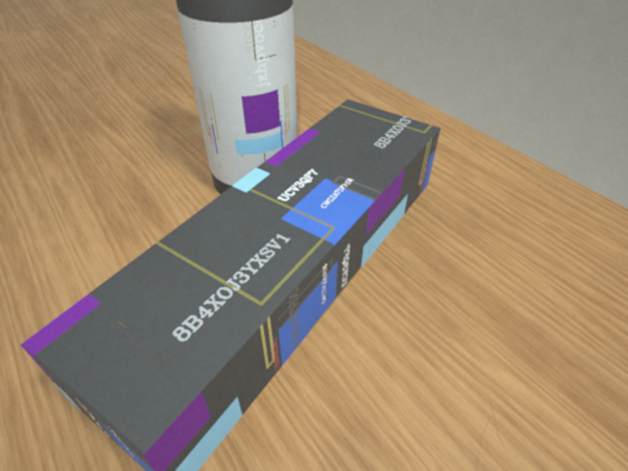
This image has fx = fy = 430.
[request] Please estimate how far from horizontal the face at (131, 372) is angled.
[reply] 0°
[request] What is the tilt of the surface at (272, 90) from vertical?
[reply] 0°
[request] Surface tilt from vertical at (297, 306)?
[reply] 0°
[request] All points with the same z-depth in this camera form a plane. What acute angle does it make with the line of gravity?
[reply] 44°
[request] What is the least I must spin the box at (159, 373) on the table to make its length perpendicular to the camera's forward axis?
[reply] 56°
